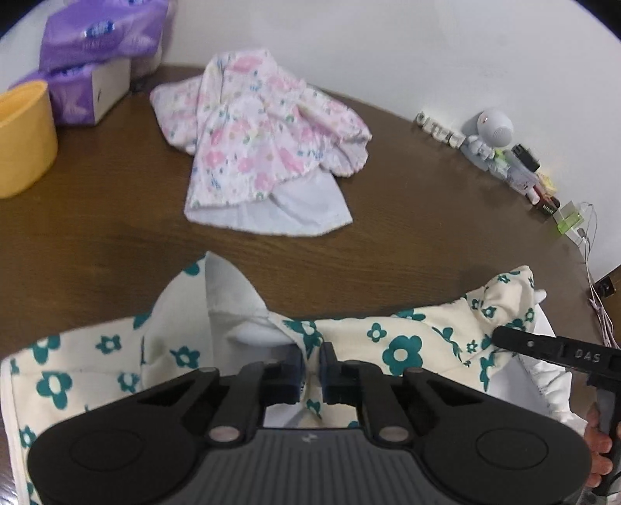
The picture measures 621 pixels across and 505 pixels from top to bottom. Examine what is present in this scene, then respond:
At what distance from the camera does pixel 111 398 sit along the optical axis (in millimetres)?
115

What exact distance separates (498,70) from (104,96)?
0.661 meters

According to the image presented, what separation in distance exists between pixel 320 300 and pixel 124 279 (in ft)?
0.452

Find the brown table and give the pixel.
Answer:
(408, 218)

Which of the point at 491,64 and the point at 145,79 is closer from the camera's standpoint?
the point at 145,79

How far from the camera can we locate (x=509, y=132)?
1.399 ft

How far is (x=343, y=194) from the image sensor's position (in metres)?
0.276

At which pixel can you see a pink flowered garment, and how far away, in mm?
[264, 144], 218 mm

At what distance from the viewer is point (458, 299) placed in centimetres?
25.0

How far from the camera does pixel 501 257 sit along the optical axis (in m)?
0.345

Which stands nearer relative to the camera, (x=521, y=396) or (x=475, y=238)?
(x=521, y=396)

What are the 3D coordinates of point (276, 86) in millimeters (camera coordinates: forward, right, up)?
(236, -33, 191)

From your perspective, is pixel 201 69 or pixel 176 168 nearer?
pixel 176 168

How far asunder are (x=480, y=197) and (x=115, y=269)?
1.684ft

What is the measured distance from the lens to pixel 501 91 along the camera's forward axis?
40.9 centimetres

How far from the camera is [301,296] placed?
20.3 cm

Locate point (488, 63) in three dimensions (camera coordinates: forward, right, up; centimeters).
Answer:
(36.0, 34.8, 42.6)

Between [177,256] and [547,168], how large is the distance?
3.018 ft

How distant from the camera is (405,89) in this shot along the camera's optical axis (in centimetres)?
43.7

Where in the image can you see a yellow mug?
(23, 144)
